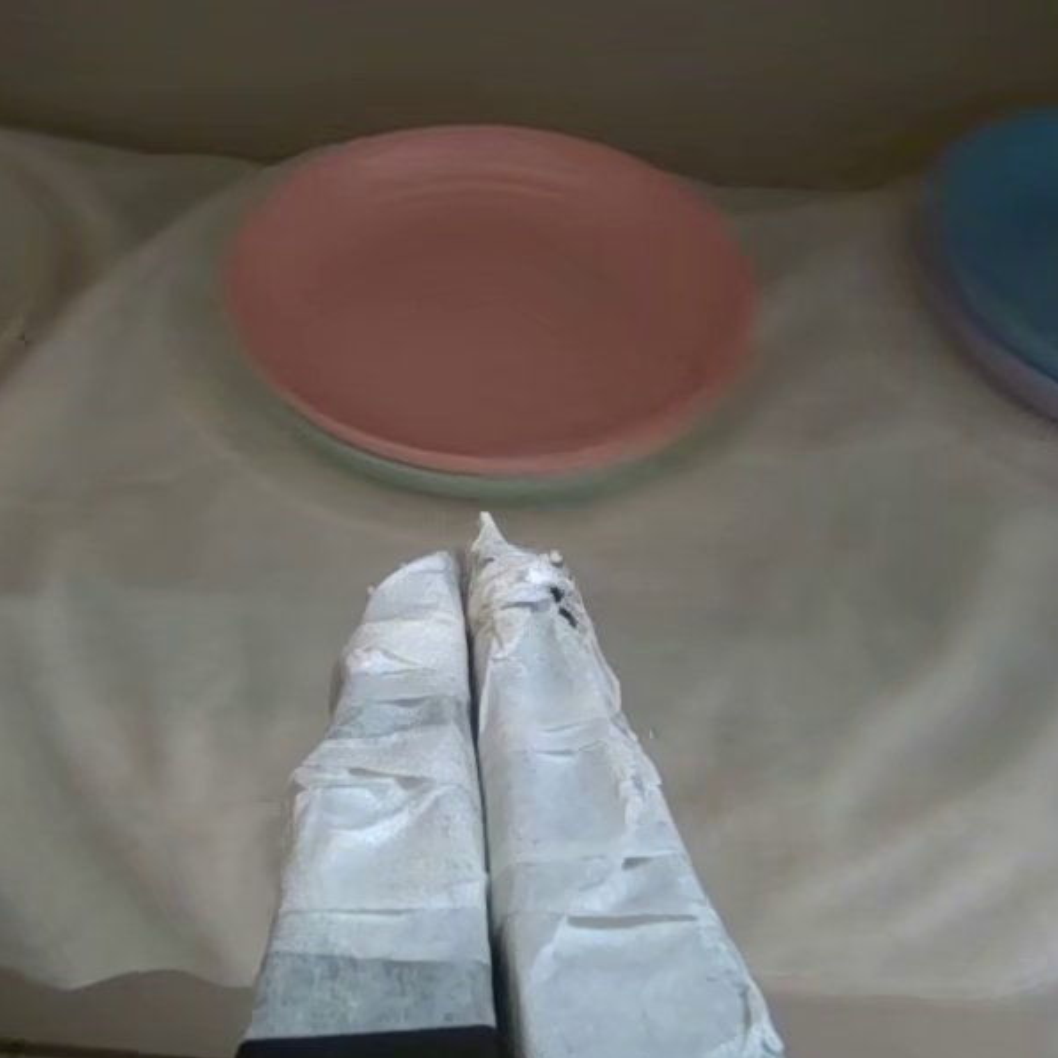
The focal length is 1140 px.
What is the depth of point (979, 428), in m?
0.403
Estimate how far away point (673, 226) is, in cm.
44.1
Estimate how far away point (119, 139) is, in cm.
62.1
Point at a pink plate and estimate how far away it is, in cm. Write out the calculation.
Pixel: (487, 286)
Endpoints: (228, 300), (750, 300)
Span in pixels = 750 - 228 = 522 px
Physical span ~ 18.7 cm
Distance from the camera = focal length * physical span / span in pixels = 1140 * 18.7 / 522 = 40.8 cm
